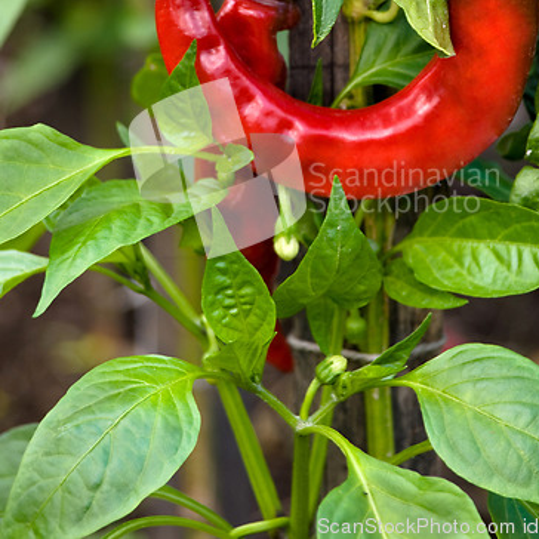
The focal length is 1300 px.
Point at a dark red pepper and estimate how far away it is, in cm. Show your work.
Pixel: (433, 96)
Edge pixels: (163, 52), (533, 43)
Apparent span = sqrt((533 - 163)^2 + (52 - 43)^2) = 370 px
Real span ≈ 9.7 cm
Distance from the camera = focal length * real span / apparent span = 1300 * 9.7 / 370 = 34.1 cm
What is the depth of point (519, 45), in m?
0.331
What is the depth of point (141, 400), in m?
0.316
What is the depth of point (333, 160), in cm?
34.4
